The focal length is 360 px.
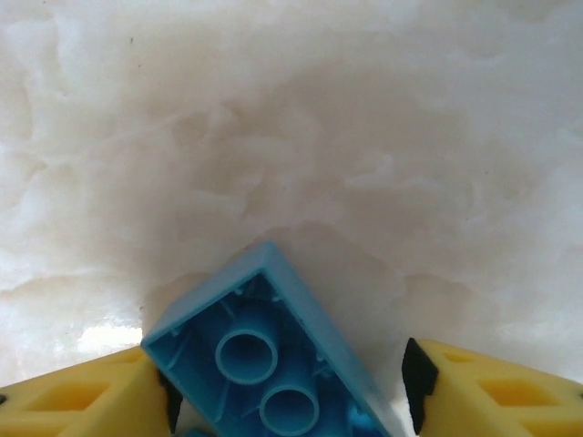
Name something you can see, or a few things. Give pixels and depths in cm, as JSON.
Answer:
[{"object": "upturned light blue brick", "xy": [264, 351], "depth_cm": 7.6}]

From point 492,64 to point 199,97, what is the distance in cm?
6.9

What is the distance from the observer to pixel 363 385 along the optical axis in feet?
0.261

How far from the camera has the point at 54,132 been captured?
87 millimetres

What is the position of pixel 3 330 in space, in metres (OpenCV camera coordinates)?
(-0.080, 0.030, 0.099)

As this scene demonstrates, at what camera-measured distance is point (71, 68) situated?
8.4cm

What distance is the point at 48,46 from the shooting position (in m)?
0.083

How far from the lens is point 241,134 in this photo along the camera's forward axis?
87mm

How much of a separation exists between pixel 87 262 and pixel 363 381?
0.251 feet

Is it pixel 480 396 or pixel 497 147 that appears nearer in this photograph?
pixel 480 396

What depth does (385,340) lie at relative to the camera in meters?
0.098

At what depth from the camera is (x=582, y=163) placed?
0.088 meters

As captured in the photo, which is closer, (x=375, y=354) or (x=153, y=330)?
(x=153, y=330)

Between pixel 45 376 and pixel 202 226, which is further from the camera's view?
pixel 202 226

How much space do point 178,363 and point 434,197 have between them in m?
0.071

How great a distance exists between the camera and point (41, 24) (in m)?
0.082

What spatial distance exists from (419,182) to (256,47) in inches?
2.00

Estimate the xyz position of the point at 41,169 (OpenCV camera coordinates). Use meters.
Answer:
(-0.063, -0.013, 0.089)
